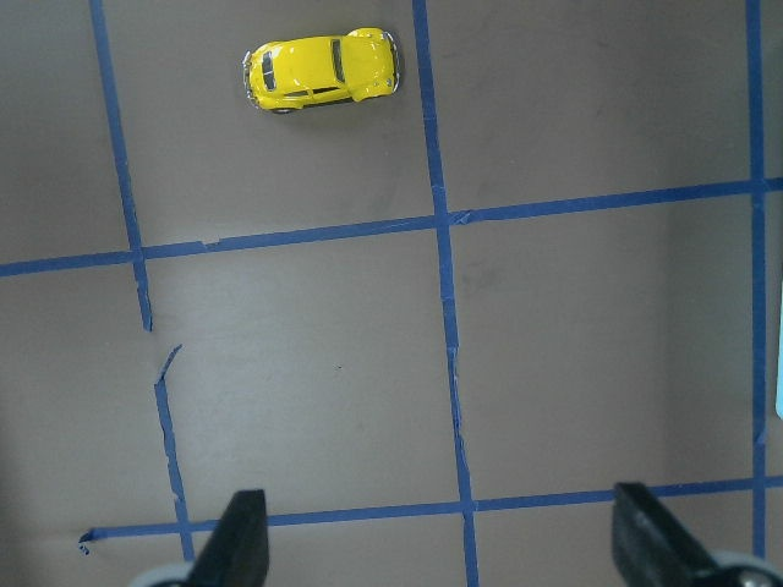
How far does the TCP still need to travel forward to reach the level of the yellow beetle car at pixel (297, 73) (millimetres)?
257 millimetres.
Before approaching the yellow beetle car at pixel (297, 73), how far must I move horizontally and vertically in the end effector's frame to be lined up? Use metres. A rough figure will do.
0.08 metres to the left, 0.18 metres up.
